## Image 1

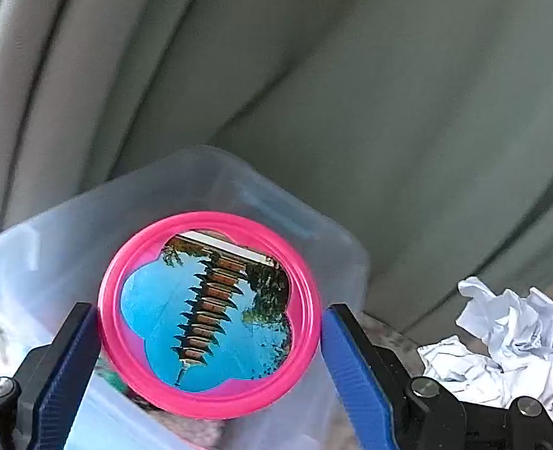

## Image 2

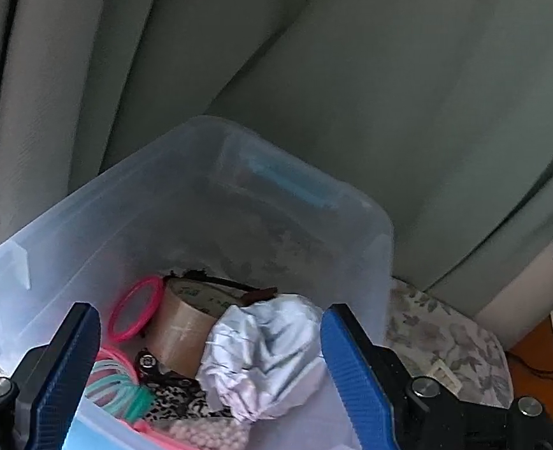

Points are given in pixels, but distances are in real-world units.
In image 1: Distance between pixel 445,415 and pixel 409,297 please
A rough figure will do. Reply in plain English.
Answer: Roughly 500 millimeters in a straight line.
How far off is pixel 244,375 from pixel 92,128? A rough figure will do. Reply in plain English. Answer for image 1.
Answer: Somewhere around 218 millimeters.
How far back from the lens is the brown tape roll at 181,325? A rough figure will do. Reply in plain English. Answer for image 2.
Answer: Roughly 287 millimeters from the viewpoint.
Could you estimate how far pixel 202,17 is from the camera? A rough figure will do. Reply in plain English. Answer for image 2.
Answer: Its depth is about 344 millimeters.
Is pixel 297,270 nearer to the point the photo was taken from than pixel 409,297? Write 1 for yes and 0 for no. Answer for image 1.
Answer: 1
